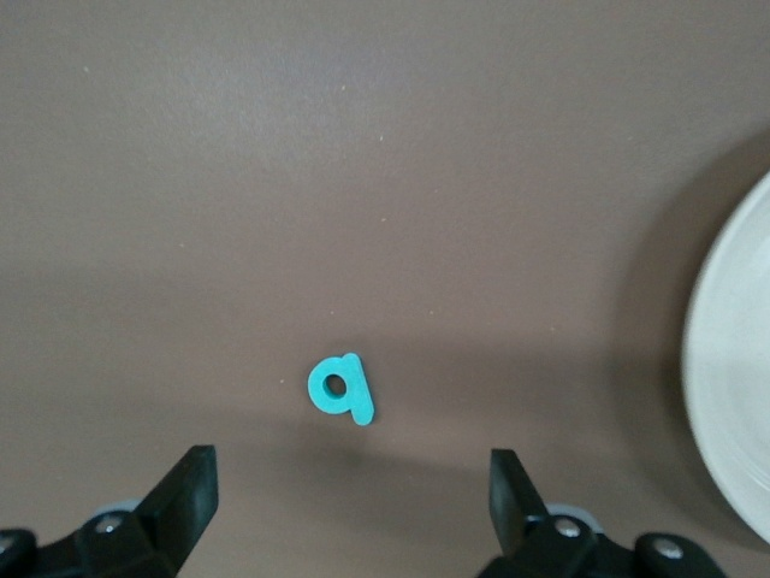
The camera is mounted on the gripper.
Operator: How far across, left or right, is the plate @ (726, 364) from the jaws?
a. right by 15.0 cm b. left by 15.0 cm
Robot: a
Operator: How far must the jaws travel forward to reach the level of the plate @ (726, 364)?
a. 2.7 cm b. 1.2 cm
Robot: a
